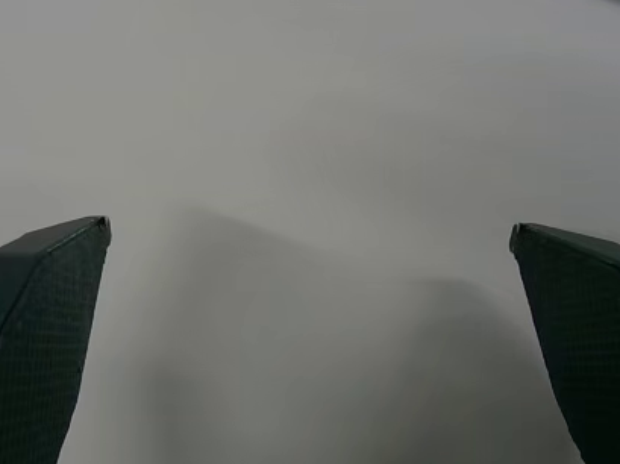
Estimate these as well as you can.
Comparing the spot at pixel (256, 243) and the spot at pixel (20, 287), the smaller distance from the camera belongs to the spot at pixel (20, 287).
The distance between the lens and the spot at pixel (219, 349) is 10.9 centimeters.
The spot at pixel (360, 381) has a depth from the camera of 10.4 centimeters.
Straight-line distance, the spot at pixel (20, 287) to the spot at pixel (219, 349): 4.8 centimeters.
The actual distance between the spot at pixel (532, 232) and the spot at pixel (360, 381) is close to 3.7 centimeters.
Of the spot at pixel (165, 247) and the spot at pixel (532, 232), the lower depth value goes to the spot at pixel (532, 232).
